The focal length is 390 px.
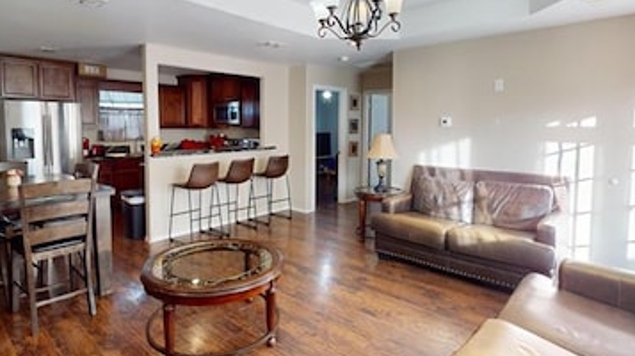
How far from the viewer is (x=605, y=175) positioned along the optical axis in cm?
377

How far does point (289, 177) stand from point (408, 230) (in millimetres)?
2676

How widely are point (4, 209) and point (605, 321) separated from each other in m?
3.53

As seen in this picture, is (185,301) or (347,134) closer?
(185,301)

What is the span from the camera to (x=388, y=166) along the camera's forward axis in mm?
5103

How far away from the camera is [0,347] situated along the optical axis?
7.77ft

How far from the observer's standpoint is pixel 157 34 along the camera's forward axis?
12.2 ft

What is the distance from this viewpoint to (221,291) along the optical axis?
7.04 ft

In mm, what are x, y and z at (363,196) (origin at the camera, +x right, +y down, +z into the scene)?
(506, 189, 4582)

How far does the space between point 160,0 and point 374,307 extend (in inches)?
107

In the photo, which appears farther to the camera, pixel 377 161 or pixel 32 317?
pixel 377 161

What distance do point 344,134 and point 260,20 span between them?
3.28 metres

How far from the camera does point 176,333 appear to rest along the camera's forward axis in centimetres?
260

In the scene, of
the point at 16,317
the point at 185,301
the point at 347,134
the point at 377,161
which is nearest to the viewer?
the point at 185,301

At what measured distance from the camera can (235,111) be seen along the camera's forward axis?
661 cm

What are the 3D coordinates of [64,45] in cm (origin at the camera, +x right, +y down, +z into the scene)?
(-284, -149, 413)

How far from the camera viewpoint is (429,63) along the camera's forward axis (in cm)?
469

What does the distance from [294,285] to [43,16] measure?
9.87ft

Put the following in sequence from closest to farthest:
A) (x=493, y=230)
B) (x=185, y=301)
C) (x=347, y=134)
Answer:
(x=185, y=301) < (x=493, y=230) < (x=347, y=134)

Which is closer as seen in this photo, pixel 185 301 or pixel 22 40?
pixel 185 301

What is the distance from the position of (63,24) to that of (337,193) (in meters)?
4.66

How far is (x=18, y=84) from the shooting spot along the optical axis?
4.79m

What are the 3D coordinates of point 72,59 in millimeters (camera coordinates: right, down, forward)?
(-3457, -1670, 5196)
